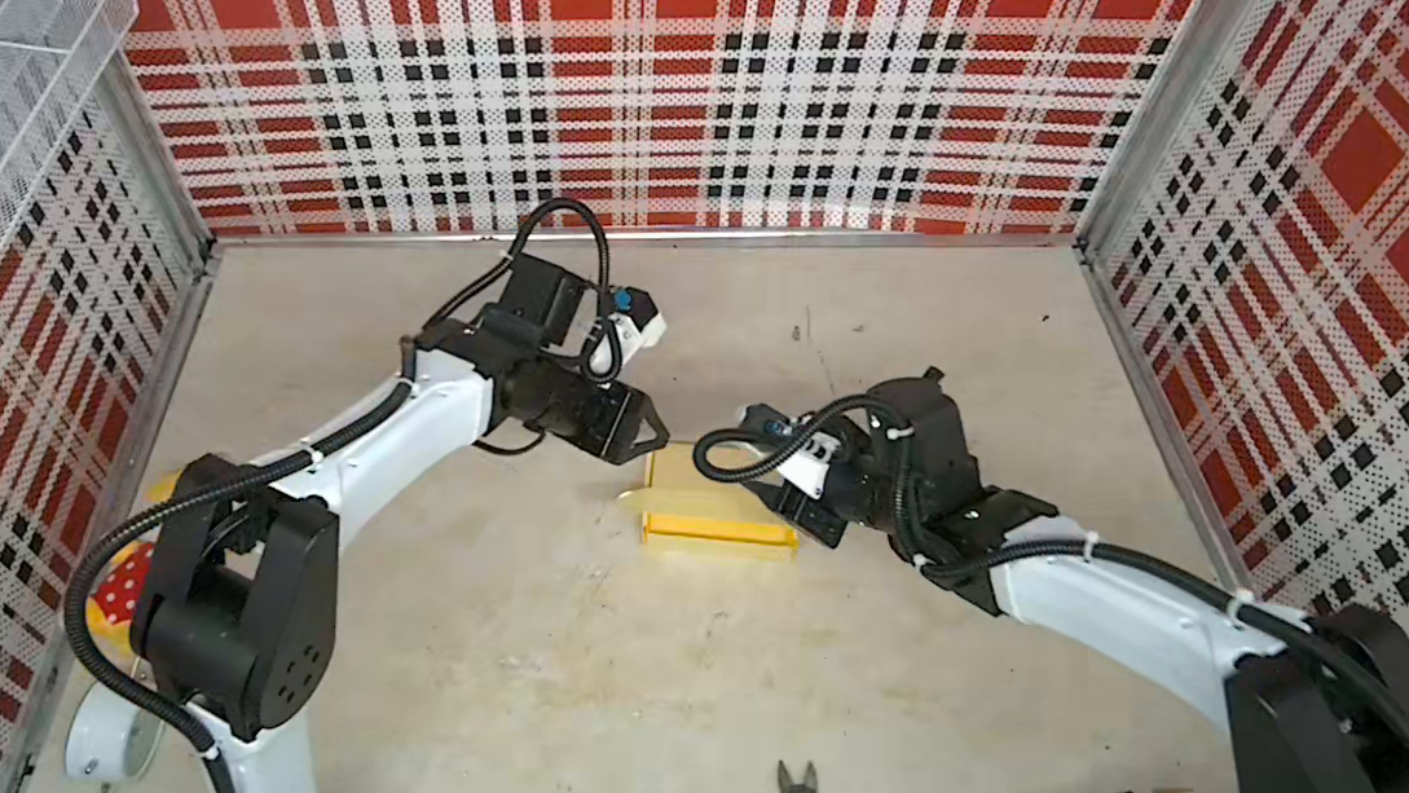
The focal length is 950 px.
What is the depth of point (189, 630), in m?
0.503
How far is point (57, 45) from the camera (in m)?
0.815
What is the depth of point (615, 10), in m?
1.035
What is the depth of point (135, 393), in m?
1.138
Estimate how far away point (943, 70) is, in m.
1.091
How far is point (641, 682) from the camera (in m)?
0.874
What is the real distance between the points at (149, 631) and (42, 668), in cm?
54.5
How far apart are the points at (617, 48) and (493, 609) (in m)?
0.621
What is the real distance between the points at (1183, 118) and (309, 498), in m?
1.050
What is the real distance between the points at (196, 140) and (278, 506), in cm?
78.5
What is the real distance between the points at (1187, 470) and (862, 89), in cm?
56.9
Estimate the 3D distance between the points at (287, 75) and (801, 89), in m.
0.598
